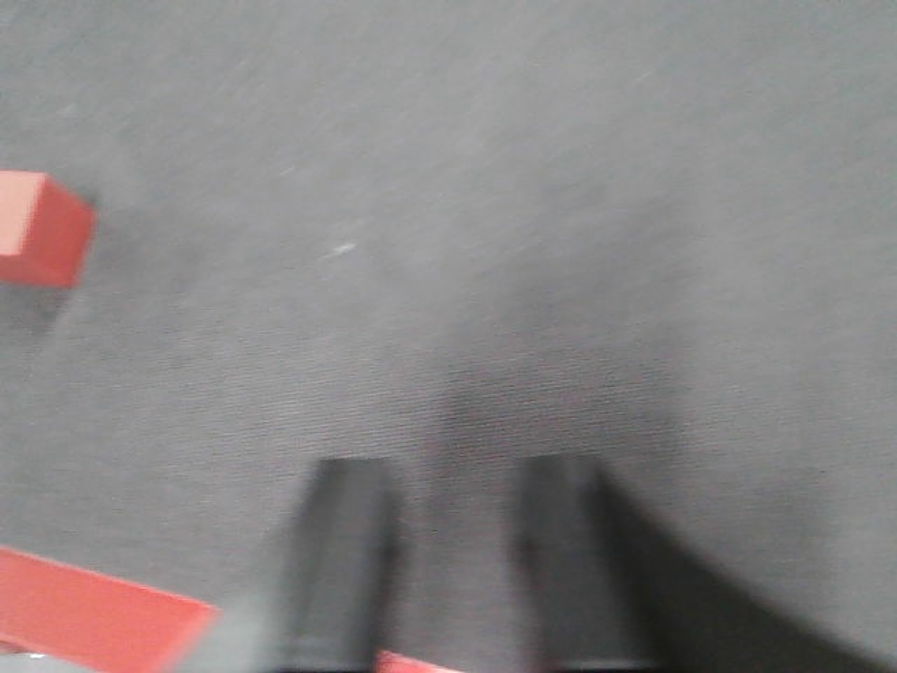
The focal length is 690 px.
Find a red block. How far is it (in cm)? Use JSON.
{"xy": [45, 220], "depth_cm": 27.2}
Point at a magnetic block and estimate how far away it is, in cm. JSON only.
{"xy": [101, 623], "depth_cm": 24.0}
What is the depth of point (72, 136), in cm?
31.5
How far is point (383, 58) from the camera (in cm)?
31.6
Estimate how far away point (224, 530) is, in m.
0.218
